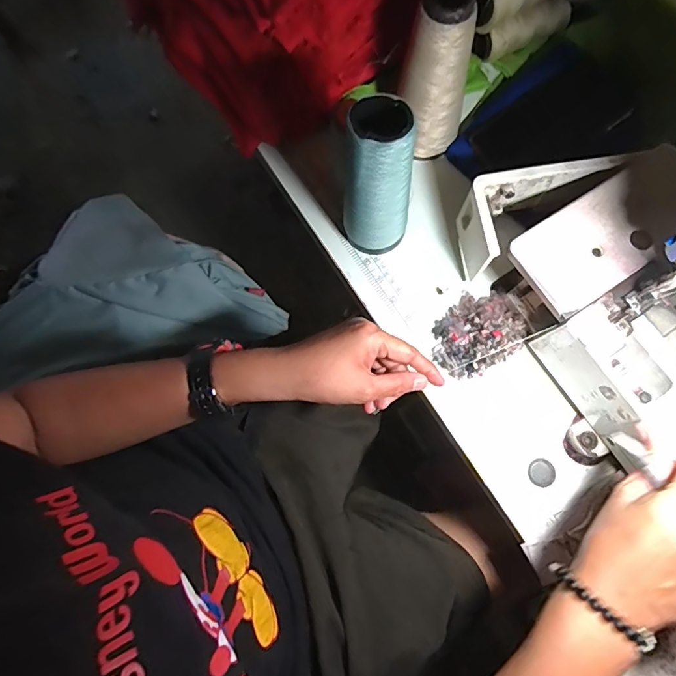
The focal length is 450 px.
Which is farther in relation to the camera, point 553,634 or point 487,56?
point 487,56

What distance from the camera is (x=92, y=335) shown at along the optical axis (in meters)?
0.616

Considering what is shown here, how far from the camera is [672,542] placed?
0.274m

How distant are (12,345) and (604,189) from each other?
2.339 ft

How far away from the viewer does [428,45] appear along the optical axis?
36.2cm

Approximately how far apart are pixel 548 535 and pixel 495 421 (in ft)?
0.350

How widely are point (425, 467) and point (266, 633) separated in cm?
74.4

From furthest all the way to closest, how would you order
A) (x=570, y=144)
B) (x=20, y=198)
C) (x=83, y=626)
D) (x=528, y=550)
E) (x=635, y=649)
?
(x=20, y=198), (x=570, y=144), (x=528, y=550), (x=635, y=649), (x=83, y=626)

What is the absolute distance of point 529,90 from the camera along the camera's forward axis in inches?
18.54

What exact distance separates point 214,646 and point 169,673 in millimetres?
27

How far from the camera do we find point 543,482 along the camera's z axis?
1.386 ft

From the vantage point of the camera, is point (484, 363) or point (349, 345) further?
point (484, 363)

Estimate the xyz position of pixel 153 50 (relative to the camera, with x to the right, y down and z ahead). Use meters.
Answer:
(-0.555, -0.869, 1.342)

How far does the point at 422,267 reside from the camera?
474mm

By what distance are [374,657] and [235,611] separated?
167mm

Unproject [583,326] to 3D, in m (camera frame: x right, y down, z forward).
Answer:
(0.193, -0.009, 0.345)

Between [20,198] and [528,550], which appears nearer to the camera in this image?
[528,550]

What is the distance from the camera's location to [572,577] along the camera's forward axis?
12.10 inches

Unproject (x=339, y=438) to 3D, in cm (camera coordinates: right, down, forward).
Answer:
(0.3, 10.9, 50.7)

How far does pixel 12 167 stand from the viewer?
1461mm

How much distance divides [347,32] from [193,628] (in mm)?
480

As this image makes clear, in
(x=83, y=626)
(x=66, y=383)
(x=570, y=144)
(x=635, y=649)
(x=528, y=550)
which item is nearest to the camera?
(x=83, y=626)

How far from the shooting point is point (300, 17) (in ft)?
1.203
